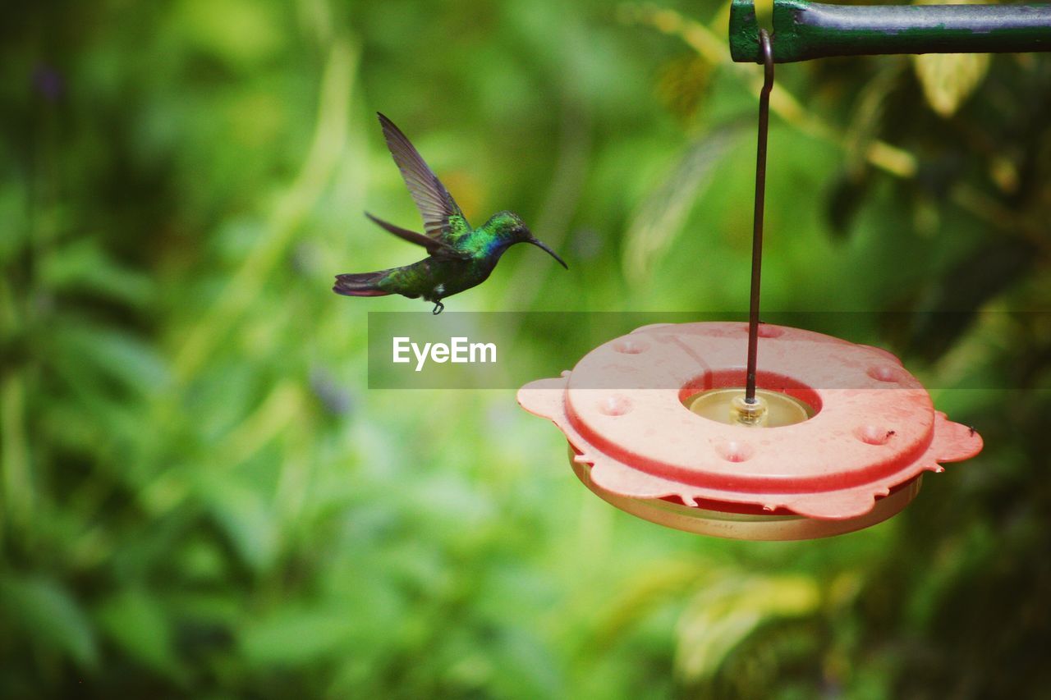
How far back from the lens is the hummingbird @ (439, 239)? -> 0.743 m
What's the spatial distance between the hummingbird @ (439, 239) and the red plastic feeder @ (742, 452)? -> 0.175 m
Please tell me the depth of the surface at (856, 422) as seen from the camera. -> 0.738 m
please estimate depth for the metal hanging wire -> 0.688 m
